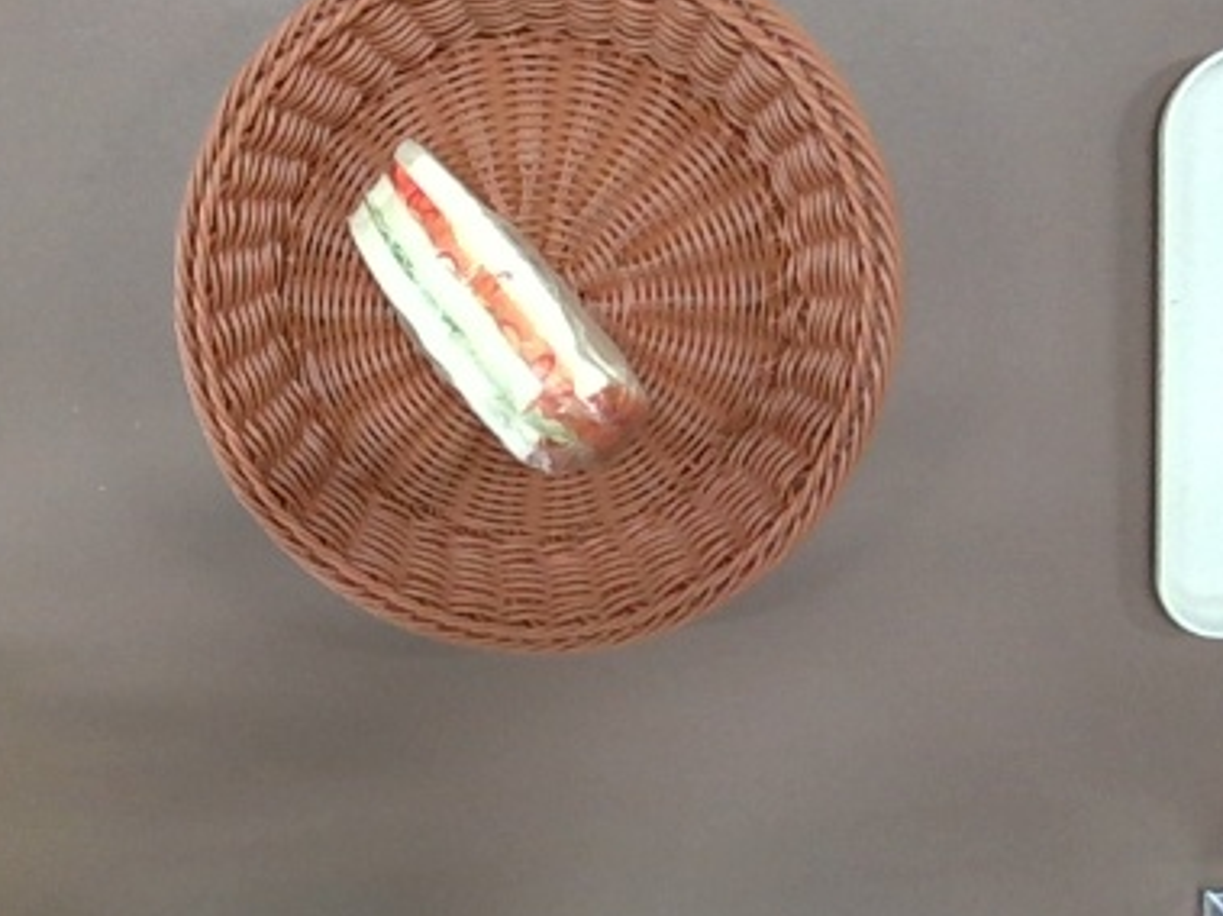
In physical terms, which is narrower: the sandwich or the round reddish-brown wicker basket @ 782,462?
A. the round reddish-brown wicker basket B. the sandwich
B
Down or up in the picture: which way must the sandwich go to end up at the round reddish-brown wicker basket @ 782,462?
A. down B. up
A
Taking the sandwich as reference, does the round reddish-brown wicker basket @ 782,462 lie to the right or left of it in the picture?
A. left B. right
B
